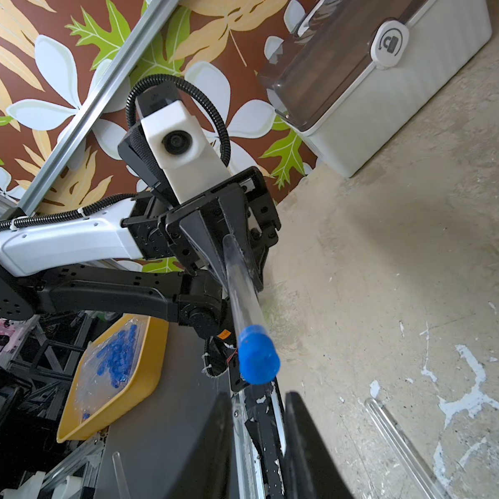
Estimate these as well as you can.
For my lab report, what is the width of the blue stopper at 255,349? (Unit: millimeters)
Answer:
15 mm
